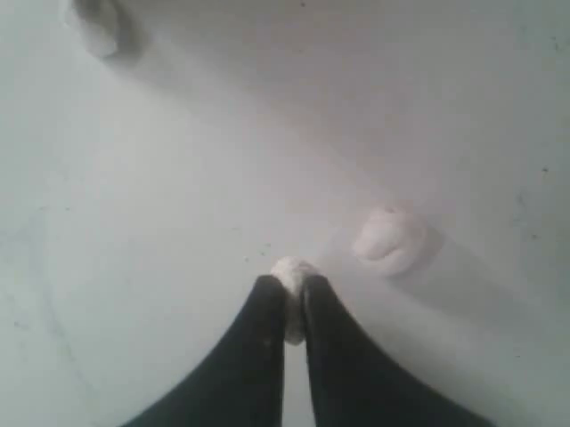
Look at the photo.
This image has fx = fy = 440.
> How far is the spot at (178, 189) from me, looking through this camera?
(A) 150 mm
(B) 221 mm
(A) 150 mm
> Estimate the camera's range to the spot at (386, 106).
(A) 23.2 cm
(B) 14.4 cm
(B) 14.4 cm
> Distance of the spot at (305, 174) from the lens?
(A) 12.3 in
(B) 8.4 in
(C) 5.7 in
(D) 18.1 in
(C) 5.7 in
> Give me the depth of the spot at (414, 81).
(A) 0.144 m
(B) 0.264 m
(A) 0.144 m
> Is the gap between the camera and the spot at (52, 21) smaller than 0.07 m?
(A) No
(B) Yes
(A) No
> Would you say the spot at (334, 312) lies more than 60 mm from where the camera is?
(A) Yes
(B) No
(A) Yes
